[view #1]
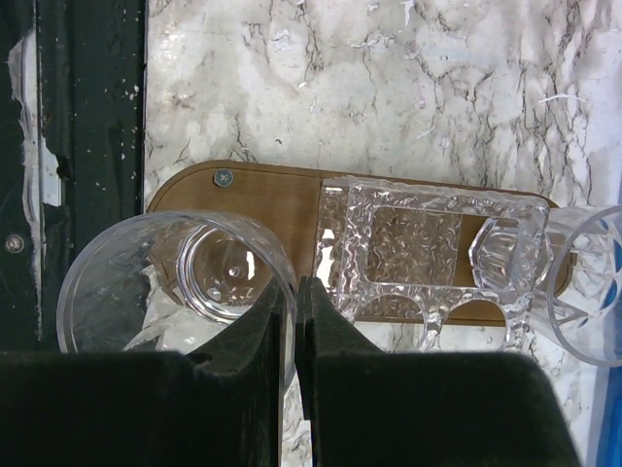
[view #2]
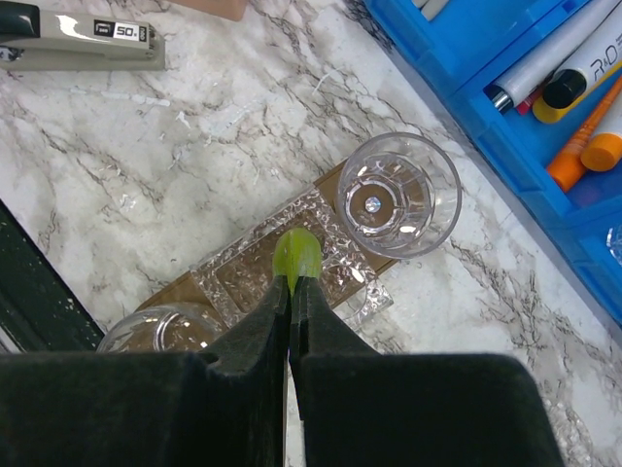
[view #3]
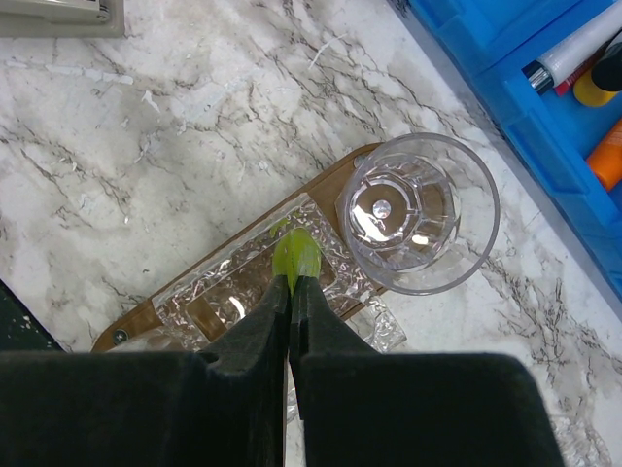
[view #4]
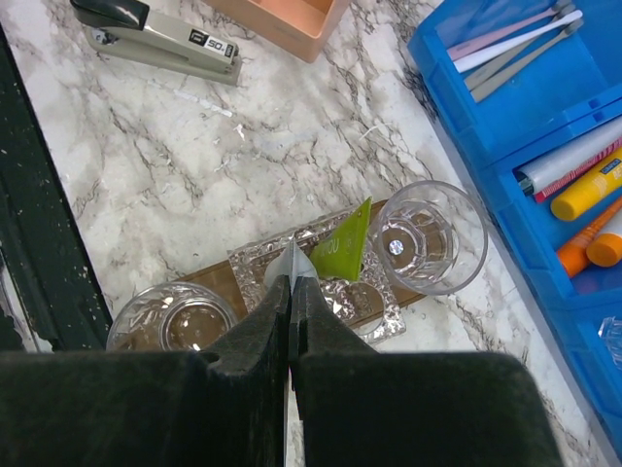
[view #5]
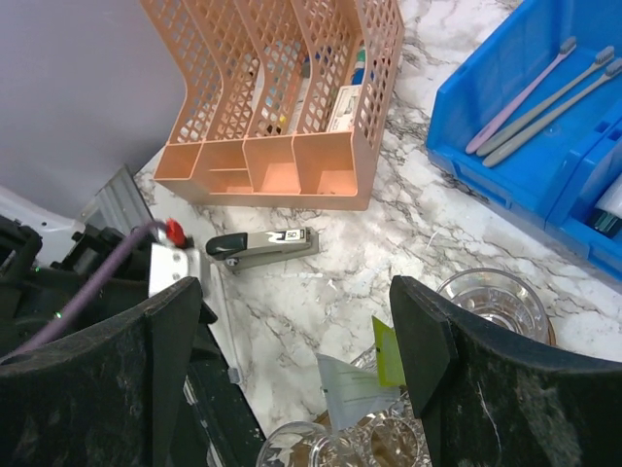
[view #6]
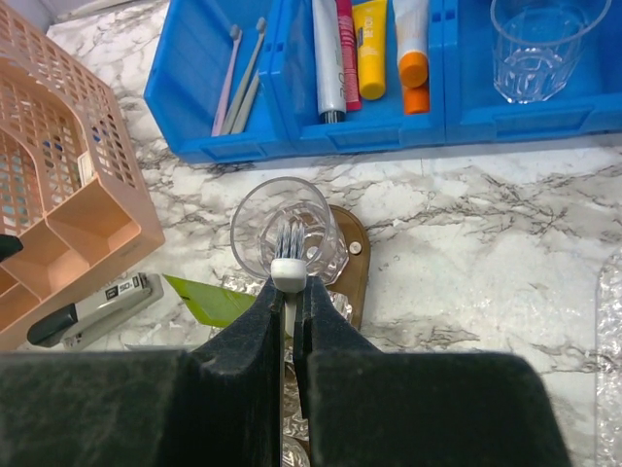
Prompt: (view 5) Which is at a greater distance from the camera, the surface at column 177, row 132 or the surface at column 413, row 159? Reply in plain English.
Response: Comparing the surface at column 177, row 132 with the surface at column 413, row 159, the object at greater depth is the surface at column 177, row 132.

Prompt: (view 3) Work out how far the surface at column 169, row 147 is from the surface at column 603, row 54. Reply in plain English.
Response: Measured in 3D, the distance from the surface at column 169, row 147 to the surface at column 603, row 54 is 33 centimetres.

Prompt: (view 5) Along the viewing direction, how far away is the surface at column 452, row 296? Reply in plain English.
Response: The depth of the surface at column 452, row 296 is 32 centimetres.

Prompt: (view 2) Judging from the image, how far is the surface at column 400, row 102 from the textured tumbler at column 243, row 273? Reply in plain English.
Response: The straight-line distance between the surface at column 400, row 102 and the textured tumbler at column 243, row 273 is 23 centimetres.

